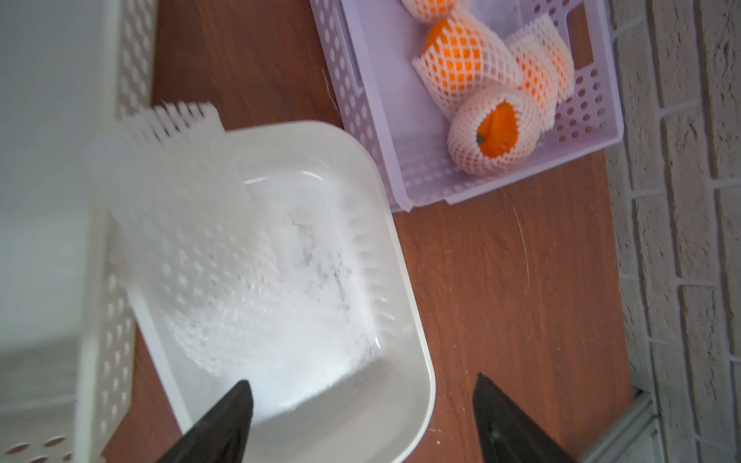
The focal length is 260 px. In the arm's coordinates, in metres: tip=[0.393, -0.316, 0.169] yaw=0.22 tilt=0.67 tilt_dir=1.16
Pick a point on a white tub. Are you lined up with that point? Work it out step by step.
White tub: pixel (417, 321)
Going straight down, the gripper lands at: (294, 309)
Gap right in the image ≈ 0.085 m
Gap up in the image ≈ -0.006 m
Image right, in the arm's axes = (cos(yaw), sin(yaw)) = (cos(0.22), sin(0.22)) = (0.976, 0.218)
Image up, in the arm's axes = (-sin(yaw), cos(yaw)) = (-0.218, 0.976)
Move = gap right × image right + gap up × image up = 0.085 × (0.976, 0.218) + (-0.006) × (-0.218, 0.976) = (0.084, 0.013) m
Target = tip + move = (0.393, -0.316) + (0.084, 0.013) = (0.477, -0.303) m
Length of the move = √(0.084² + 0.013²) = 0.085 m
Lined up (within 0.02 m)? 0.085 ≥ 0.02, so no
